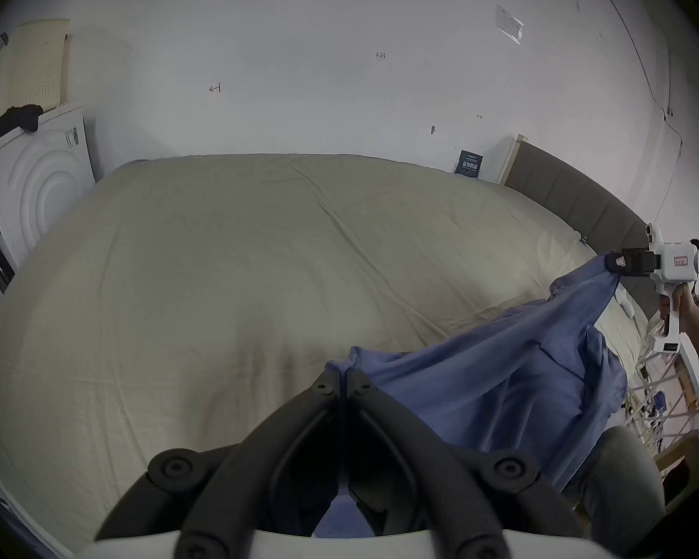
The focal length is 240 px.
How far into the scene is the surface at (418, 101), counting from the camera (millimeters)? Answer in JSON.
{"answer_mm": 826}
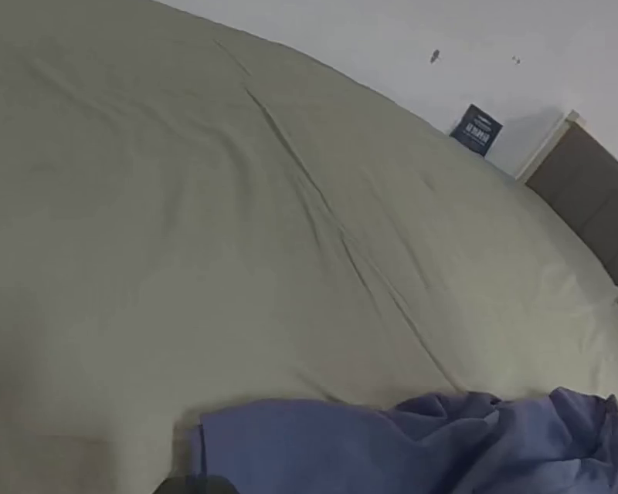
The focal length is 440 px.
How far into the scene is the surface at (109, 93), counting from the camera (millimeters)? Answer in JSON.
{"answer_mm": 422}
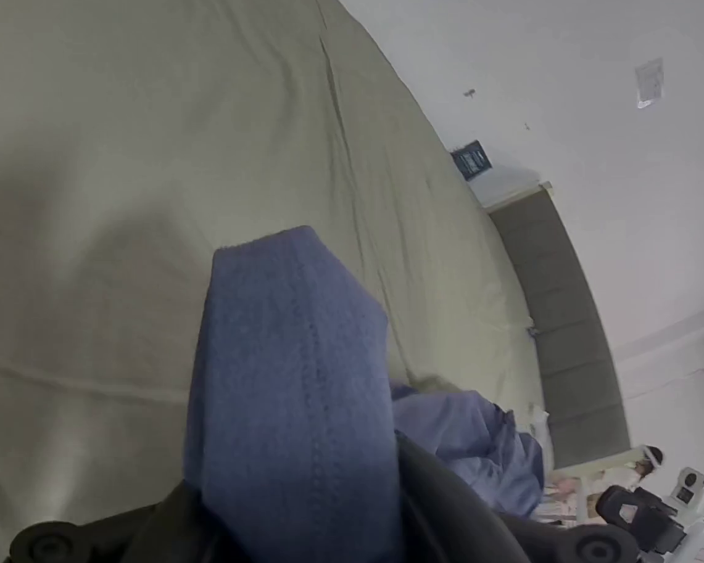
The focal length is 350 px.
How far into the scene is the surface at (595, 134), counting from the camera (millimeters)? Answer in JSON.
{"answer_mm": 1213}
